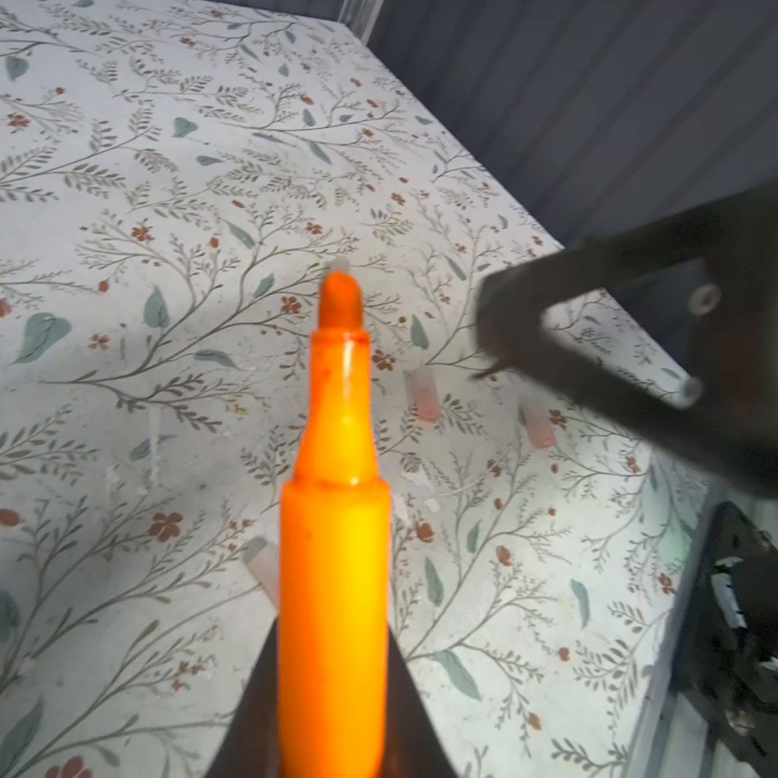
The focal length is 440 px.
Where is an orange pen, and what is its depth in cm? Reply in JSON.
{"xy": [328, 536], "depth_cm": 5.4}
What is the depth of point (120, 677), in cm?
16.9
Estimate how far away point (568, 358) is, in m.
0.09
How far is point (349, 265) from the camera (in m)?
0.35
